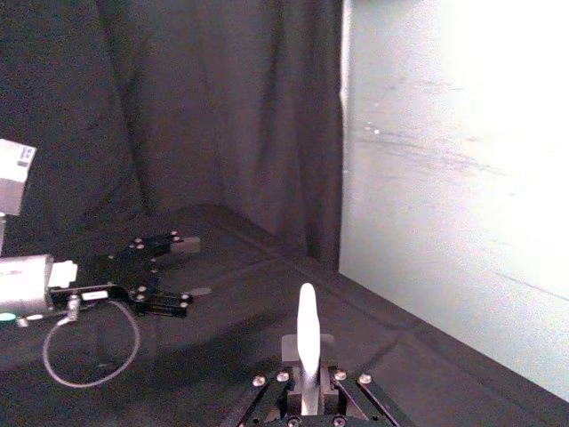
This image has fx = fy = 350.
Can you tell how far point (x=266, y=351) is from the camera (meters)? Round it. Reply in plain English.
Answer:
It's roughly 0.43 meters from the lens.
Can you tell how far point (x=411, y=138) is from the camera (meters)? Round it. Reply in plain English.
Answer:
It's roughly 0.72 meters from the lens.
Can you tell how far point (x=537, y=335) is from the camera (meters)? Round it. Reply in plain English.
Answer:
It's roughly 0.63 meters from the lens.
Can you tell how far point (x=167, y=288) is from the camera (meters)? Round it. Reply in plain English.
Answer:
It's roughly 0.54 meters from the lens.
Can you tell how far point (x=306, y=263) is from the camera (meters)? Round it. Reply in plain English.
Answer:
It's roughly 0.59 meters from the lens.
